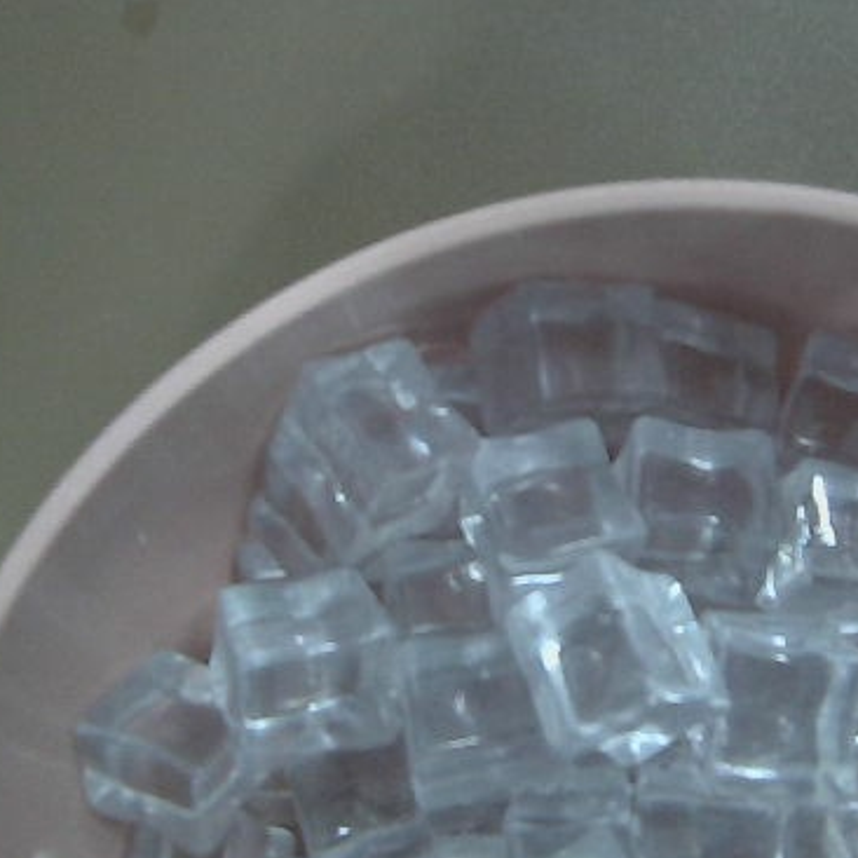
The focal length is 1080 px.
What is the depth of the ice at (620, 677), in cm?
16.6
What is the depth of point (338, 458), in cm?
16.3
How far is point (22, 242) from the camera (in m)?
0.227
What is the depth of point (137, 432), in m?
0.130
